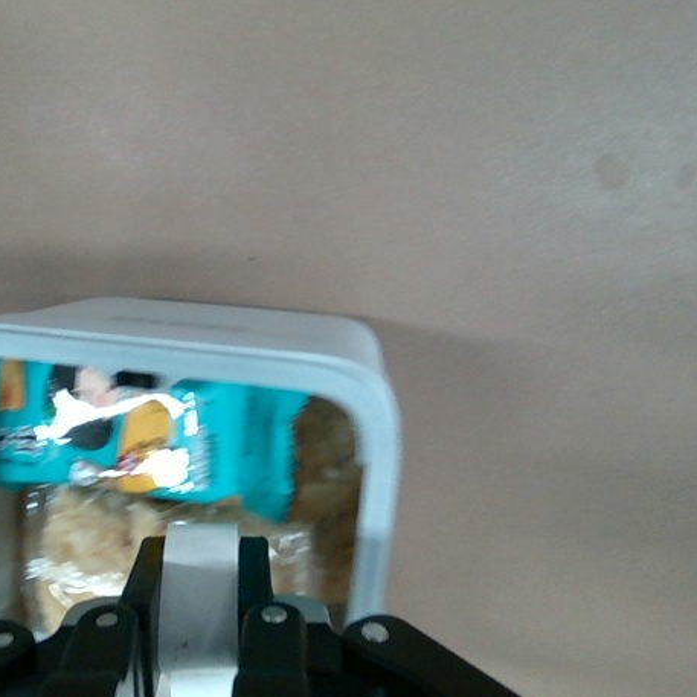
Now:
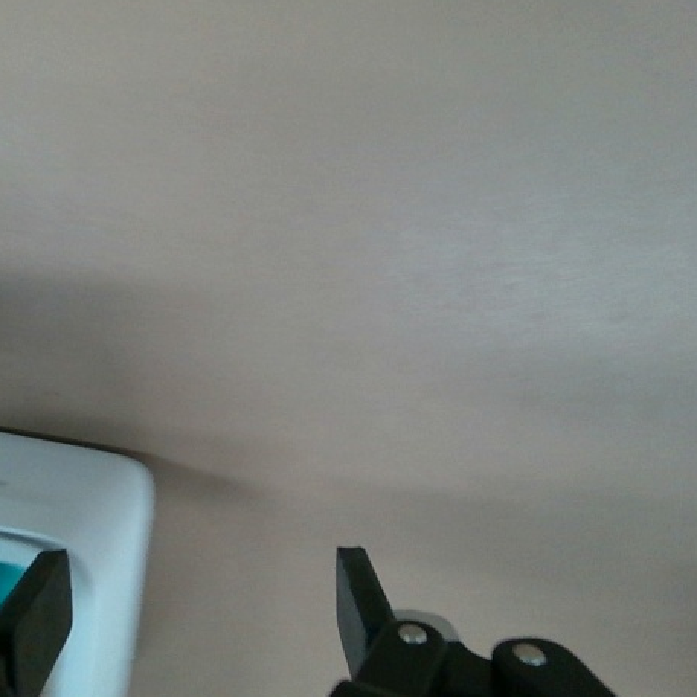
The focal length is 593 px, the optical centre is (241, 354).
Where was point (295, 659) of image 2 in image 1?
[548, 537]
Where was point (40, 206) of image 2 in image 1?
[224, 41]
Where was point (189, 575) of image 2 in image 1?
[420, 448]
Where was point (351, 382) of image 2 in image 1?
[615, 201]
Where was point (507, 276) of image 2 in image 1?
out of view
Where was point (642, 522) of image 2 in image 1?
out of view
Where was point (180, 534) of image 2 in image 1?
[408, 403]
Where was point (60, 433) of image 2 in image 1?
[264, 301]
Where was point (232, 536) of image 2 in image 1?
[469, 400]
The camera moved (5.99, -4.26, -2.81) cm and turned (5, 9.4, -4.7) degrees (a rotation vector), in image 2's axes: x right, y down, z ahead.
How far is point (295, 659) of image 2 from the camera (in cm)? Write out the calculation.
Same point in image 1: (548, 537)
Lens distortion: small
With the camera's turn undone = (548, 537) rotated by (-5, -9.4, 4.7) degrees = (424, 601)
Disparity in x = 424 − 295 = 129 px
Pixels from centre = 424 − 241 = 183 px
Depth = (focal length × move right − pixels from centre × move ahead) / disparity = (593 × 5.99 − 183 × (-2.81)) / 129 = (3552.07 − (-514.23)) / 129 = 4066.3 / 129 = 31.5 cm
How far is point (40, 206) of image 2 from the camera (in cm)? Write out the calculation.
Same point in image 1: (224, 41)
Lens distortion: small
With the camera's turn undone = (224, 41) rotated by (-5, -9.4, 4.7) degrees = (151, 96)
Disparity in x = 151 − 40 = 111 px
Pixels from centre = 151 − 241 = -90 px
Depth = (focal length × move right − pixels from centre × move ahead) / disparity = (593 × 5.99 − (-90) × (-2.81)) / 111 = (3552.07 − 252.9) / 111 = 3299.17 / 111 = 29.7 cm
